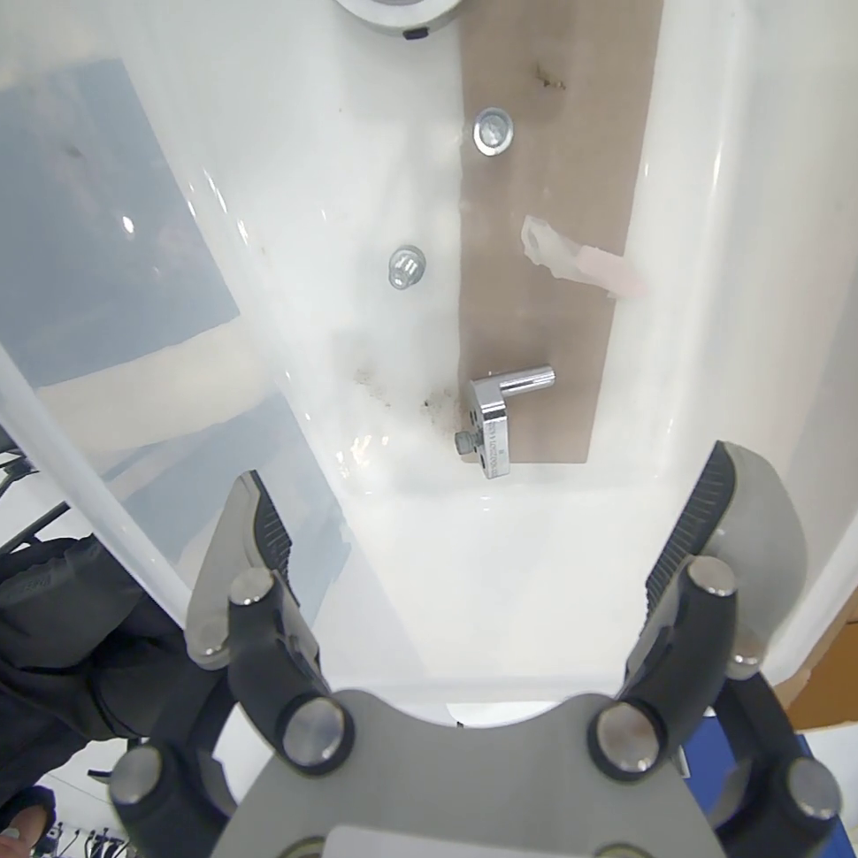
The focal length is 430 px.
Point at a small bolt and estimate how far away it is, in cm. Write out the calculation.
Pixel: (406, 267)
Endpoints: (407, 245), (407, 288)
Size in the image = 288 - 245 = 43 px
Physical size ≈ 1.5 cm
Depth = focal length * physical size / size in the image = 430 * 1.5 / 43 = 15.0 cm
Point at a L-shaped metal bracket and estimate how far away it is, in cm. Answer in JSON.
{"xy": [497, 421], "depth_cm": 17.1}
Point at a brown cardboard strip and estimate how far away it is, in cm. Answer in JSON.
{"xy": [559, 51], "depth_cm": 12.0}
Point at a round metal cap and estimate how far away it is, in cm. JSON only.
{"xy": [493, 130], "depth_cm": 13.2}
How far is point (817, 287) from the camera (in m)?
0.16
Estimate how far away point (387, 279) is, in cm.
16.0
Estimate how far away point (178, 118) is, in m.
0.12
